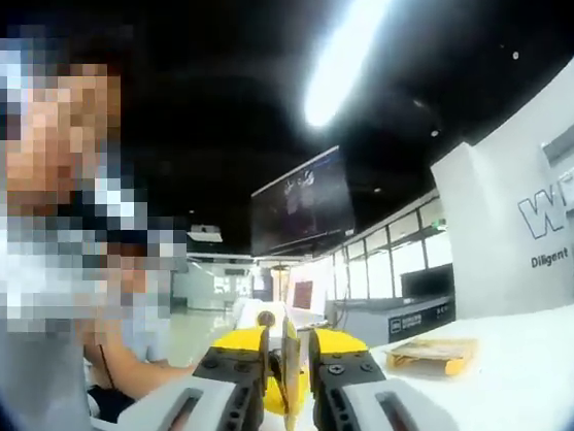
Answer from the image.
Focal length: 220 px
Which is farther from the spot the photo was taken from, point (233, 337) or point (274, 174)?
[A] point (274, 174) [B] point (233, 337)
[A] point (274, 174)
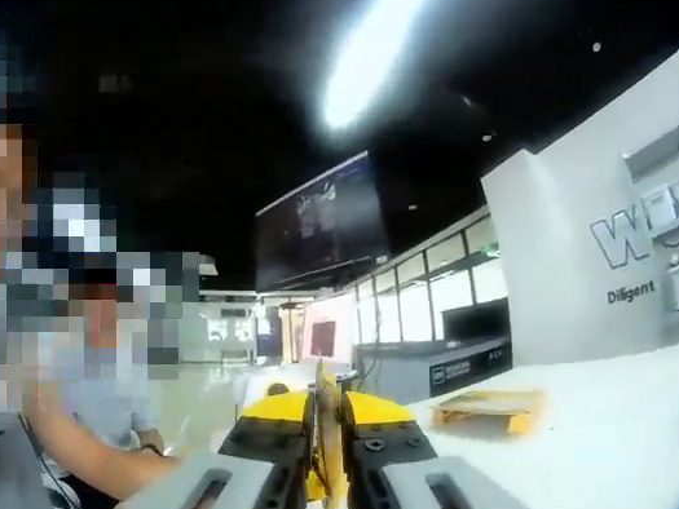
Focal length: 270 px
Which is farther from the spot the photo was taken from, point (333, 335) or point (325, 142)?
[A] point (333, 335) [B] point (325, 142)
[B] point (325, 142)
